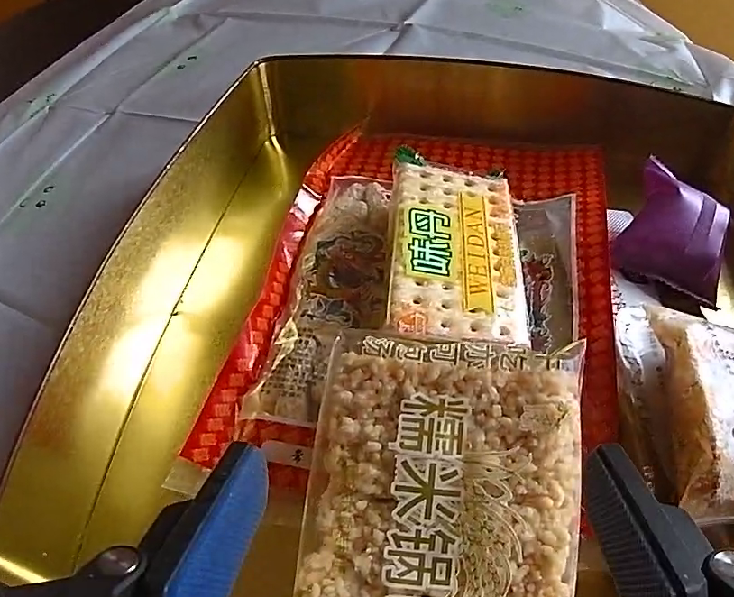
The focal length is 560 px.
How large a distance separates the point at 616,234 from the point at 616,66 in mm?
219

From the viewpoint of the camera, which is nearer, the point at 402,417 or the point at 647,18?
the point at 402,417

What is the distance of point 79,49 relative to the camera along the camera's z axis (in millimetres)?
450

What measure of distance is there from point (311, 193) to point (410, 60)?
0.088 m

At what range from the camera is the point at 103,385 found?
183 mm

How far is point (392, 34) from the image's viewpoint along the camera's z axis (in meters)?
0.397

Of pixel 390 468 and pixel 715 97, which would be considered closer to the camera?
pixel 390 468

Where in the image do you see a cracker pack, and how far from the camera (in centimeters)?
(451, 250), 19.9 centimeters

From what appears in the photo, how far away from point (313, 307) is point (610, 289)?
4.37 inches

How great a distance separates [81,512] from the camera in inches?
6.60

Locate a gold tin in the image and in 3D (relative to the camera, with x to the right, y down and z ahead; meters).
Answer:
[140, 250], at (-0.089, -0.019, 0.204)

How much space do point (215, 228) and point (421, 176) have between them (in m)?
0.106

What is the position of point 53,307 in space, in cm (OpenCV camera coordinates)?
(-15.4, 0.4, 24.1)

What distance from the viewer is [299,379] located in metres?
0.185

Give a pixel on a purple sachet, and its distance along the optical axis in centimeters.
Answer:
(672, 236), 19.9 centimeters

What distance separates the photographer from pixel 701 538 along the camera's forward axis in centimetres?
7.2

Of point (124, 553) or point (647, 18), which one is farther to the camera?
point (647, 18)

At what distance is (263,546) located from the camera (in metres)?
0.163

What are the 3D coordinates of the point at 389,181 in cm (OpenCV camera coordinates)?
(1.0, -5.6, 26.3)

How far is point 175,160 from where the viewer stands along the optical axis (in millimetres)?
218
